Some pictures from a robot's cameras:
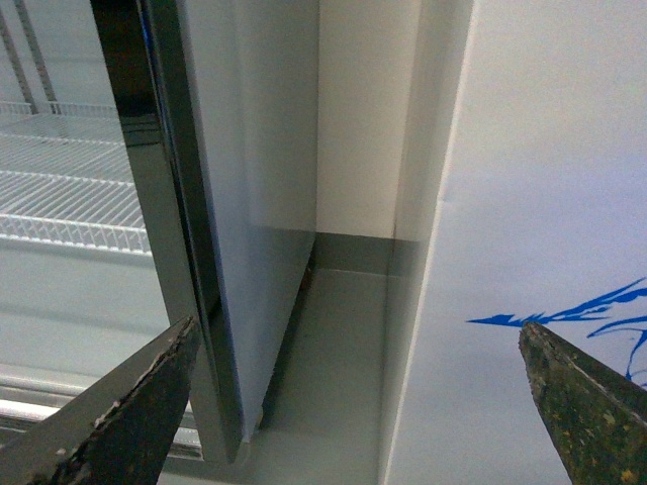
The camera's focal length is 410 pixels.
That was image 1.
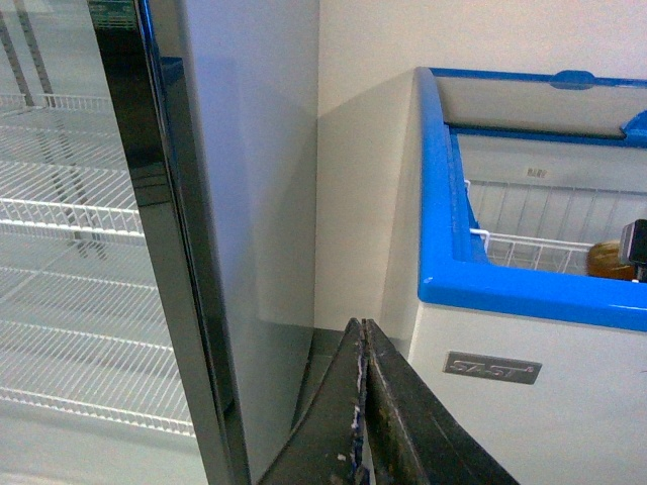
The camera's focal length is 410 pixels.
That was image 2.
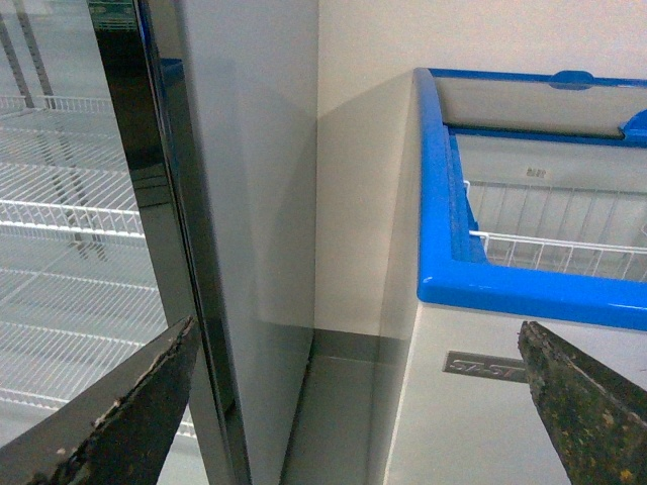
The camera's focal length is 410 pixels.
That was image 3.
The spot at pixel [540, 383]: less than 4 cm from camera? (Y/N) N
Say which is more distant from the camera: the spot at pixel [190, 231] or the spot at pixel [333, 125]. spot at pixel [333, 125]
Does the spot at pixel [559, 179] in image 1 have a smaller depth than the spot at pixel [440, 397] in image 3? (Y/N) Y
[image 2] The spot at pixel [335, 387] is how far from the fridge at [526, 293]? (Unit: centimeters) 23.3
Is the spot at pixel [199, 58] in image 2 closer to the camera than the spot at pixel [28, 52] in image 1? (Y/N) Y
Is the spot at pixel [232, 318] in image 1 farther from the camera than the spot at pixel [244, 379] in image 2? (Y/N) N
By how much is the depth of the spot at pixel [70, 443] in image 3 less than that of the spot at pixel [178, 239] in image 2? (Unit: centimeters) 24.2
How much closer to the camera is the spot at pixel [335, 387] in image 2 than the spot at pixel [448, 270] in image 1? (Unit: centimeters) 19.4
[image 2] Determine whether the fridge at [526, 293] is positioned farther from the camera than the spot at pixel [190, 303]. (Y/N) N
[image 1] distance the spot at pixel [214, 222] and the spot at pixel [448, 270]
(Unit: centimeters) 18.8
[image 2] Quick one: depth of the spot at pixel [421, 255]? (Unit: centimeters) 29.4
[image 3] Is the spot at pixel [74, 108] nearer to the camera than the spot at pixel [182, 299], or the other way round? spot at pixel [182, 299]
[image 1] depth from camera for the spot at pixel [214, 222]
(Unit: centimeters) 33.3
